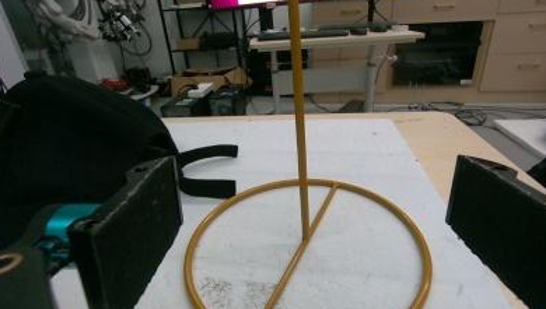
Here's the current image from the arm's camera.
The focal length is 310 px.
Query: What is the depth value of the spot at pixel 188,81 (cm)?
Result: Roughly 264.4 centimetres.
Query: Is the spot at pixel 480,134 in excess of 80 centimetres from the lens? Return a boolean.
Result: True
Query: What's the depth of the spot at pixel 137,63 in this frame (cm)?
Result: Roughly 327.7 centimetres.
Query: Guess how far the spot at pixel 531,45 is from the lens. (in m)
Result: Roughly 2.167 metres.
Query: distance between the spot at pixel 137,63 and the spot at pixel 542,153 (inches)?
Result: Roughly 136.5 inches.
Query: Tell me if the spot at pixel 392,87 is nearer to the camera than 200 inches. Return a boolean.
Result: True
